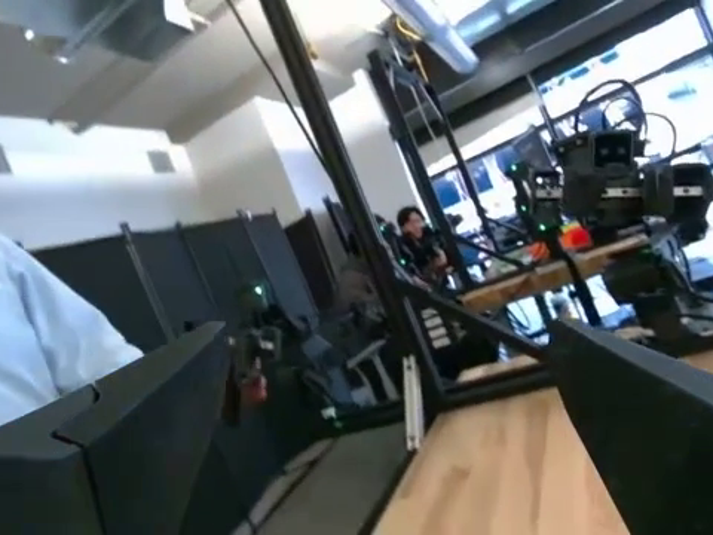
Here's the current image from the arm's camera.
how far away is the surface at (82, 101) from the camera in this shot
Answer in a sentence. Seen from the camera, the surface at (82, 101) lies at a depth of 3.31m.
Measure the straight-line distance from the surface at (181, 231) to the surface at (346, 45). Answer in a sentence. Going straight from the surface at (181, 231) to the surface at (346, 45) covers 1.97m.
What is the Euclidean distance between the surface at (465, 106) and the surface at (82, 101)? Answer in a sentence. The actual distance between the surface at (465, 106) and the surface at (82, 101) is close to 3.10m.
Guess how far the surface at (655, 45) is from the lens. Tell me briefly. The surface at (655, 45) sits 3.91m from the camera.
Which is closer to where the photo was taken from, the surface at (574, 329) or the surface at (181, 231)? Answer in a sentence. Measured from the camera, the closer of the surface at (574, 329) and the surface at (181, 231) is the surface at (574, 329).
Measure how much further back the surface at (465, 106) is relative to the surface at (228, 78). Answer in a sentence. The range offset of the surface at (465, 106) beyond the surface at (228, 78) is 0.70m.
